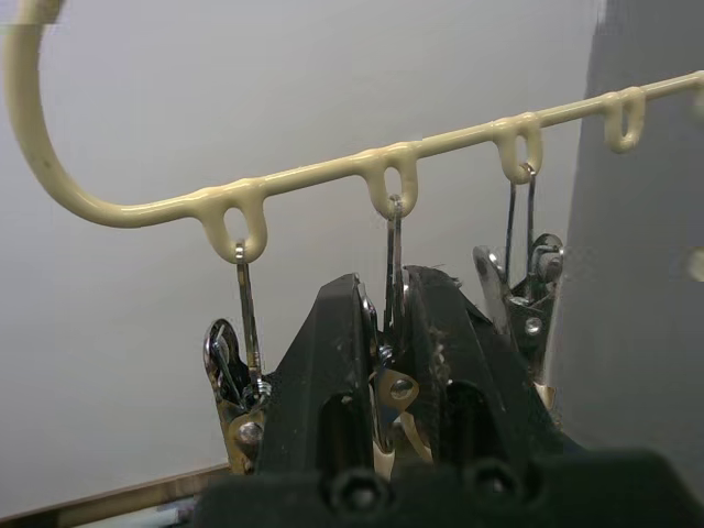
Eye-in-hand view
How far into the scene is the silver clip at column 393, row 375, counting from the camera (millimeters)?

It's roughly 99 mm from the lens.

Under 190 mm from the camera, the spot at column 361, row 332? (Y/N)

Y.

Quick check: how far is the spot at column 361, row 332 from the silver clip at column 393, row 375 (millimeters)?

~25 mm

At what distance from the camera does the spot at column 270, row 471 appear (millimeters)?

64 mm, roughly.

